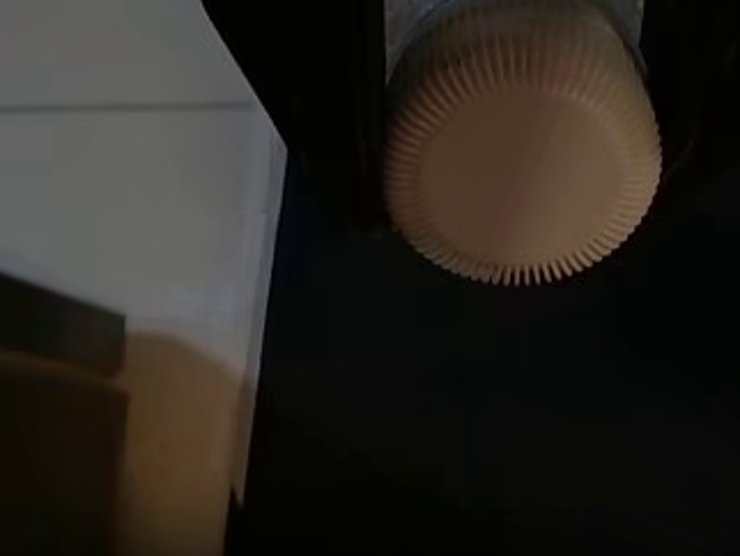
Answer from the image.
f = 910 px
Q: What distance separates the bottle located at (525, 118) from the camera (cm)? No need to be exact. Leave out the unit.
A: 8
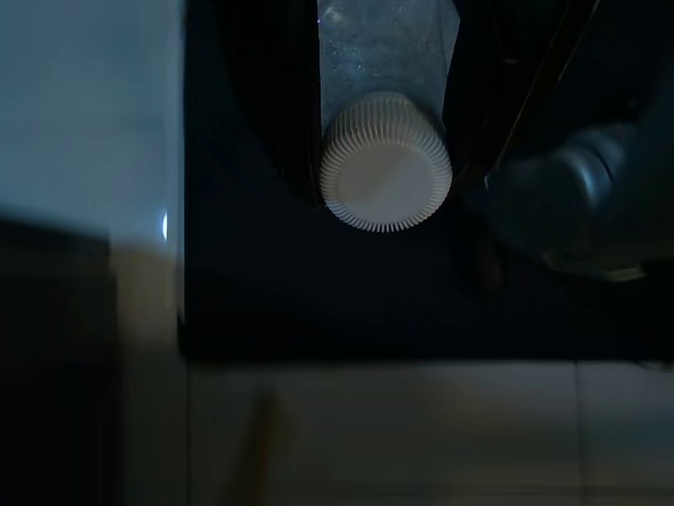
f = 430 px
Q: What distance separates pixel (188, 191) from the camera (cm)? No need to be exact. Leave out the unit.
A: 60
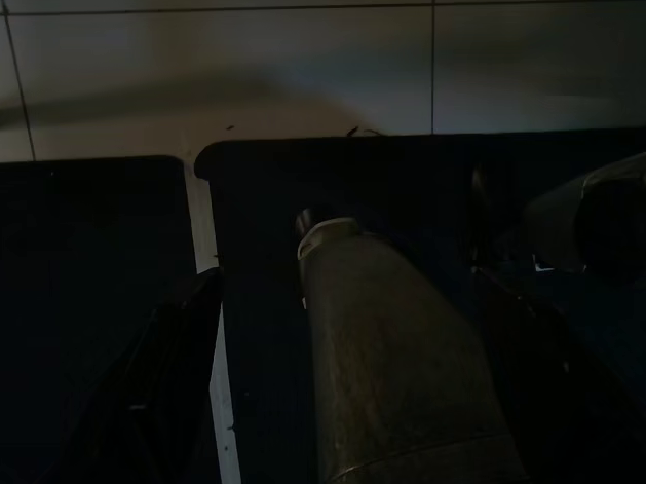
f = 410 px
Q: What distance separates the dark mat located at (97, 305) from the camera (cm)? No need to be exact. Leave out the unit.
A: 59
